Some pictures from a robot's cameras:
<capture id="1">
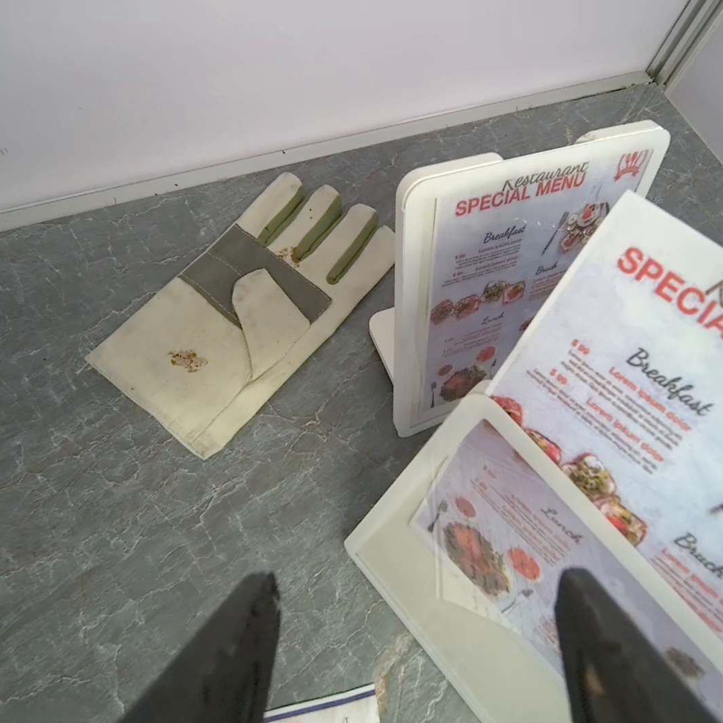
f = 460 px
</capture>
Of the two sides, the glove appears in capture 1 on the left.
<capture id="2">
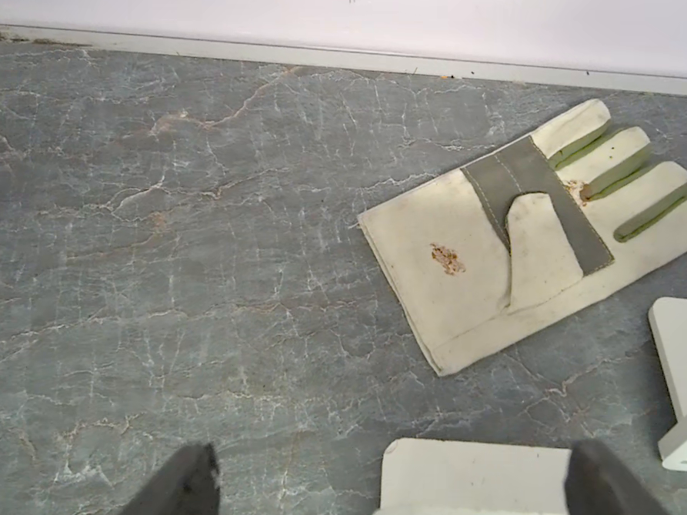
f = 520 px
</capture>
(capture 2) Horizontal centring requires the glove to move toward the left.
